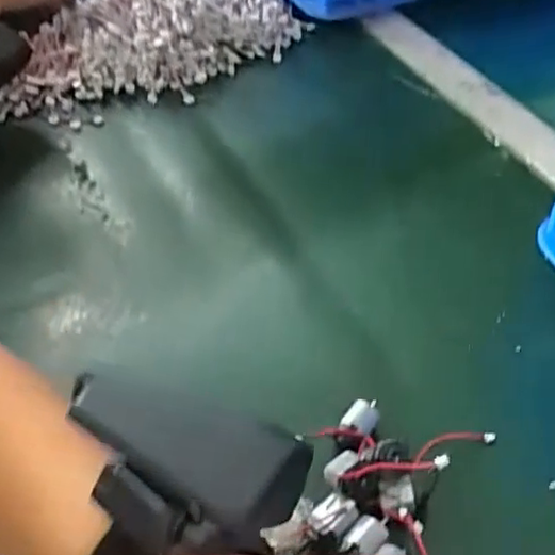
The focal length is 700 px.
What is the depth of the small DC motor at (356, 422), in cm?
34.8
